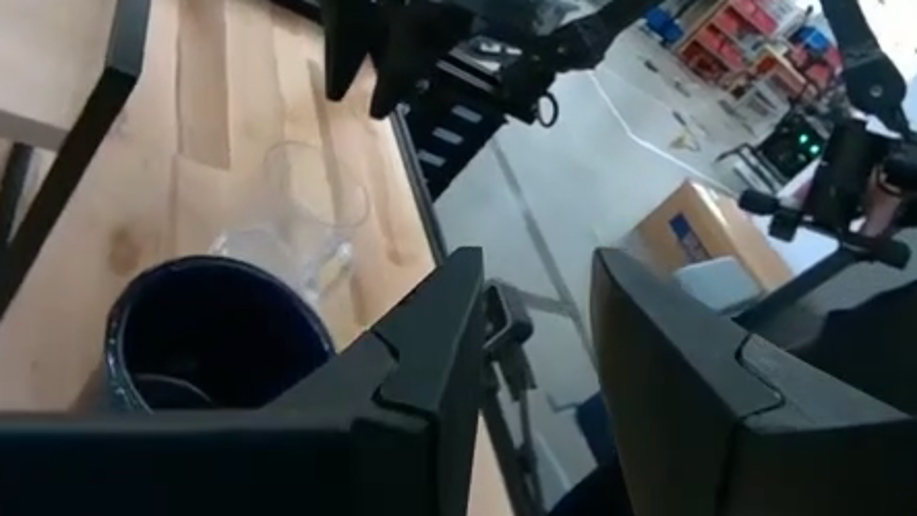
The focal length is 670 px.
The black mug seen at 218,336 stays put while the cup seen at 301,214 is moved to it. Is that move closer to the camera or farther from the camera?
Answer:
Closer
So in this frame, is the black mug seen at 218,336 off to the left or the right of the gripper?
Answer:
Left
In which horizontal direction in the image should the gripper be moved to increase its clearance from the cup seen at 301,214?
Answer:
Right
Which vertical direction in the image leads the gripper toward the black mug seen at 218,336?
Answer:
Down
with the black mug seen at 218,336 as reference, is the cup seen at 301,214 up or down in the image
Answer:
Up
